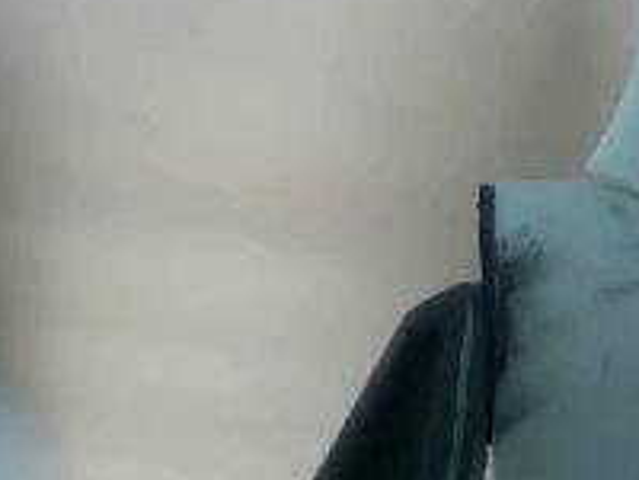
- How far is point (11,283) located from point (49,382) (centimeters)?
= 3.9
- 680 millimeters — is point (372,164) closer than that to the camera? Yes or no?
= yes
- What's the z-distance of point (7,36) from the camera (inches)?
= 16.2
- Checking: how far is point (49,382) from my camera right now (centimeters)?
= 39.1
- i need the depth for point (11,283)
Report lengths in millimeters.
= 405
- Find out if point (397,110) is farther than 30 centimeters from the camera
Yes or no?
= yes
